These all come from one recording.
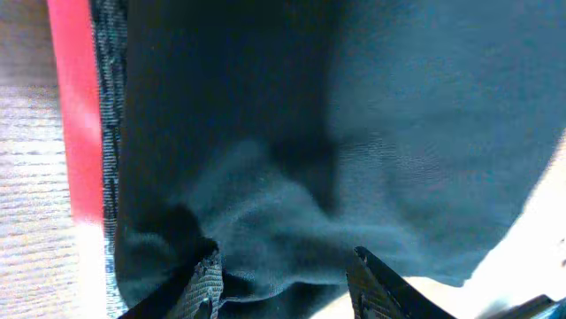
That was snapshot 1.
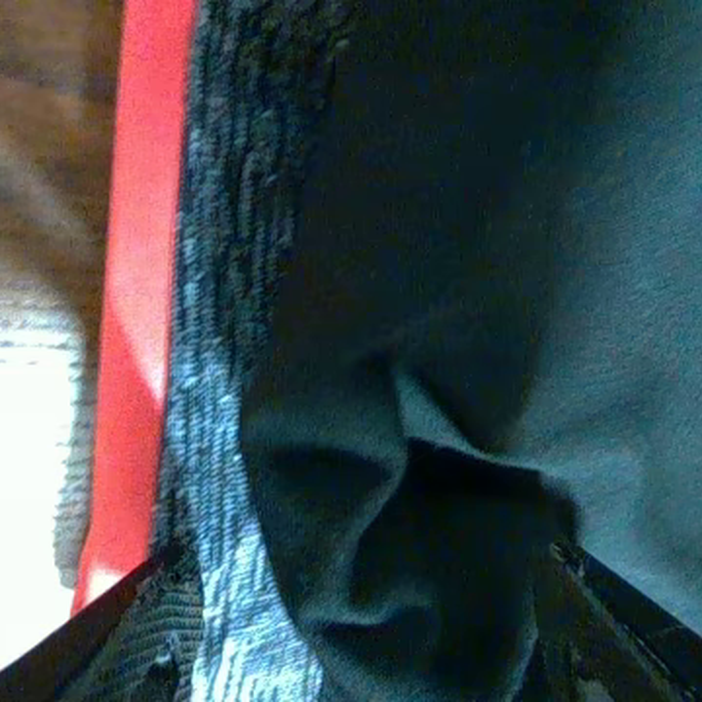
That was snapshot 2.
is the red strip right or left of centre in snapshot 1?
Left.
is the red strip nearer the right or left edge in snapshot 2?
Left.
